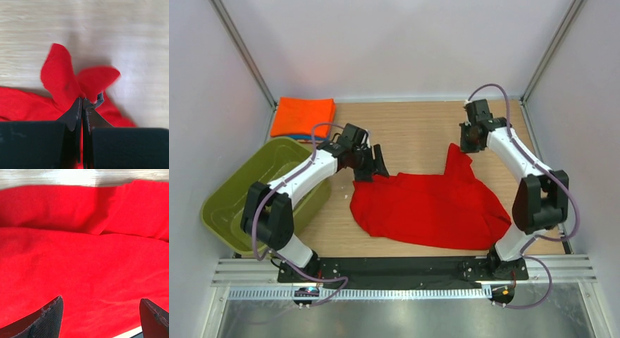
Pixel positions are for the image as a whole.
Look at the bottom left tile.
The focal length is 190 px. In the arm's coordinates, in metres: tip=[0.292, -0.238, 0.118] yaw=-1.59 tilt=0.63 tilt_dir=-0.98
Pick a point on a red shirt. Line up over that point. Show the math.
Red shirt: pixel (97, 257)
Where the gripper would land: (63, 259)
Error right in the picture ≈ 0.047 m
Error up in the picture ≈ -0.011 m
Picture right, in the arm's axes = (cos(yaw), sin(yaw)) = (cos(-1.59), sin(-1.59)) = (-0.019, -1.000)
Picture up, in the arm's axes = (-sin(yaw), cos(yaw)) = (1.000, -0.019)
Move = error right · picture right + error up · picture up = 0.047 · (-0.019, -1.000) + (-0.011) · (1.000, -0.019) = (-0.012, -0.047) m
Target = tip + move = (0.292, -0.238) + (-0.012, -0.047) = (0.280, -0.285) m
Length of the move = √((-0.012)² + (-0.047)²) = 0.049 m
Lined up before moving (within 0.02 m)? 0.049 ≥ 0.02, so no
